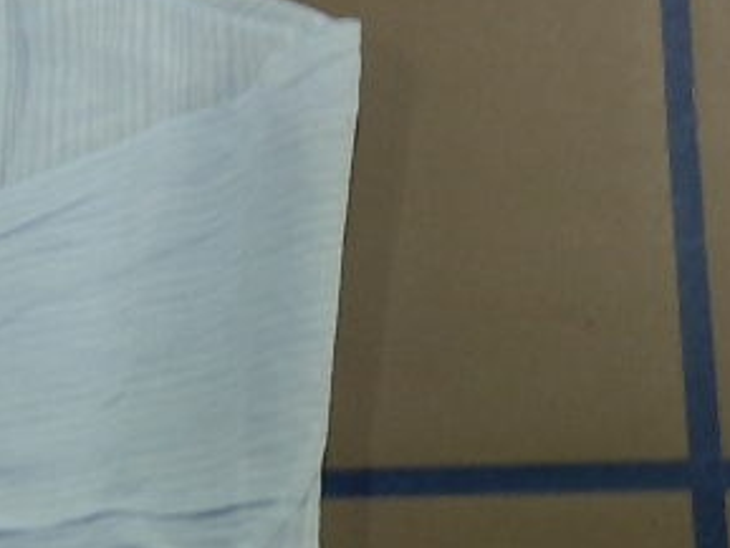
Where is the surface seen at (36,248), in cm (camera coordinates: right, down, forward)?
(-12.1, -0.9, 43.3)

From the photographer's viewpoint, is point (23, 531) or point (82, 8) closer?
point (23, 531)

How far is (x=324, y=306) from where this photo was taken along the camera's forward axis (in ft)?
1.305

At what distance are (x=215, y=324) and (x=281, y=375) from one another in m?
0.033

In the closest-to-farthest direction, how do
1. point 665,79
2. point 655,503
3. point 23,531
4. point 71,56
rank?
point 655,503 → point 23,531 → point 665,79 → point 71,56

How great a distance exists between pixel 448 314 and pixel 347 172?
0.064m

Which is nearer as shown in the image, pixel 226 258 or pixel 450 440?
pixel 450 440

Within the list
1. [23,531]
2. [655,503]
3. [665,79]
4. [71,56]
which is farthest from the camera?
[71,56]

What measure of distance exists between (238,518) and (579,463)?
0.109 m

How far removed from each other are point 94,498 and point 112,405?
33mm

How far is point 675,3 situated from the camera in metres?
0.420

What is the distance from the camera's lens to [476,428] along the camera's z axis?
37.6 cm

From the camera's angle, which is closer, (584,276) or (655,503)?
(655,503)

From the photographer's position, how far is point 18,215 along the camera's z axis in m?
0.440

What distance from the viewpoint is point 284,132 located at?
0.426 m

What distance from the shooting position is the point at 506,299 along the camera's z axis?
39.1 cm

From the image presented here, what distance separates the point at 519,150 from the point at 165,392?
148mm

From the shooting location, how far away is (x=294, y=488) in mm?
366

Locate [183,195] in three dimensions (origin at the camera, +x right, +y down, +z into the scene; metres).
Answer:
(-0.066, -0.028, 0.429)

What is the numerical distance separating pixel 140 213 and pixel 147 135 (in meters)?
0.032

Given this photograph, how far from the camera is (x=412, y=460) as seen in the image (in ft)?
1.233

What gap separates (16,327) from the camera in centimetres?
42.0

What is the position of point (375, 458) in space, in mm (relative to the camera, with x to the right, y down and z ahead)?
(3, 60, 379)
